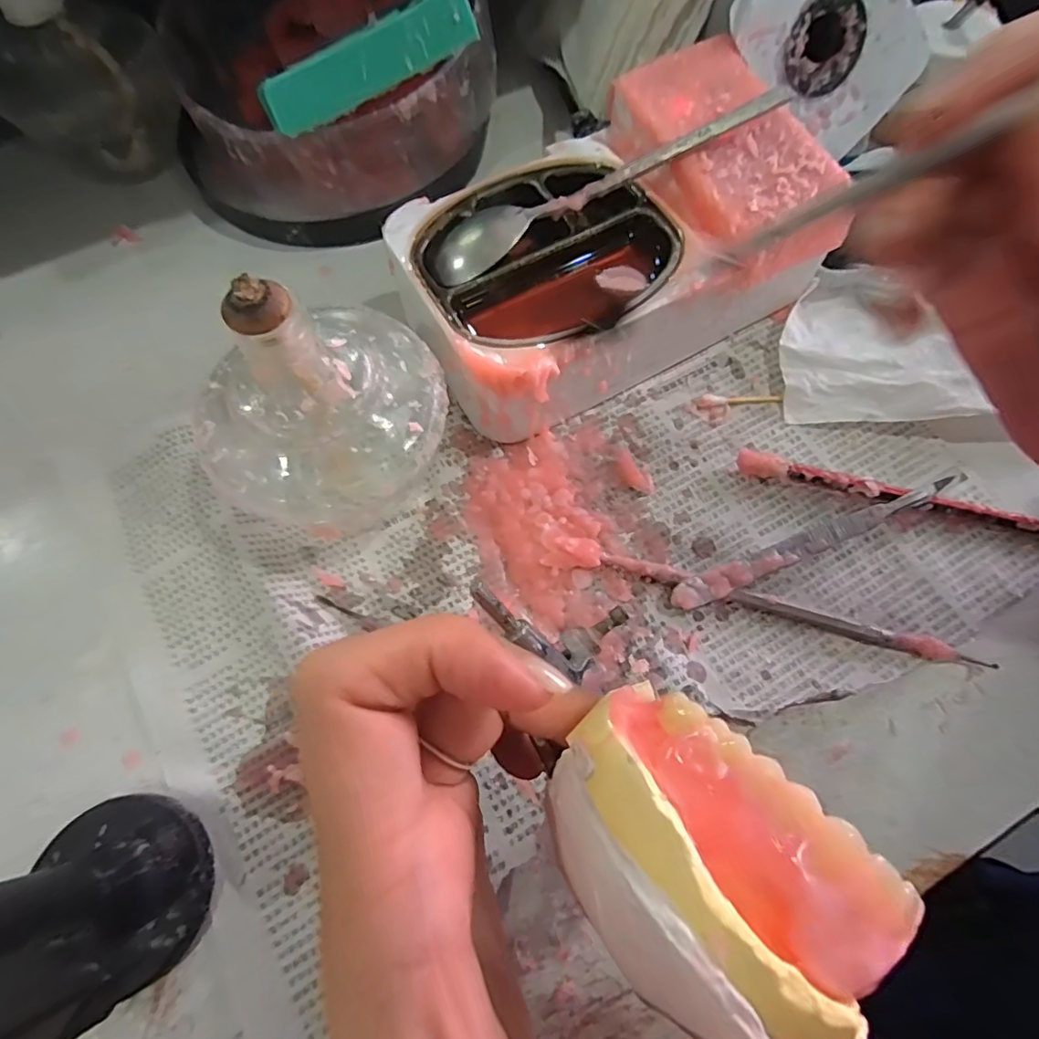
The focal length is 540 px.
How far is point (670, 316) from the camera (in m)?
0.233
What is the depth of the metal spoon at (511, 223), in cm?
23.8
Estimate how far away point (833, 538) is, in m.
0.225
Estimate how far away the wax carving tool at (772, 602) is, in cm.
22.1
